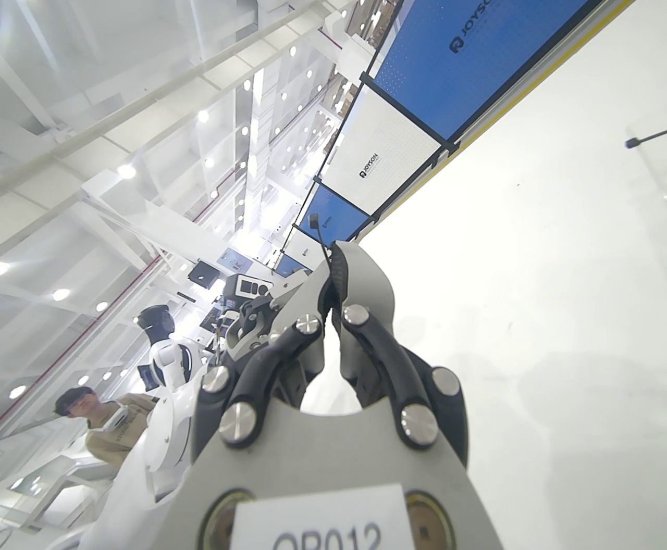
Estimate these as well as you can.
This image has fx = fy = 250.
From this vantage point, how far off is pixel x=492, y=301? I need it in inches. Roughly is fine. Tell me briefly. In this image, the depth of pixel x=492, y=301 is roughly 8 inches.
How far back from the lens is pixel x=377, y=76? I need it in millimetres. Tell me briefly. The depth of pixel x=377, y=76 is 2072 millimetres.
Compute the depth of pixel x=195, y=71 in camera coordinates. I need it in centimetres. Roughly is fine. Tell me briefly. In camera coordinates, pixel x=195, y=71 has a depth of 610 centimetres.
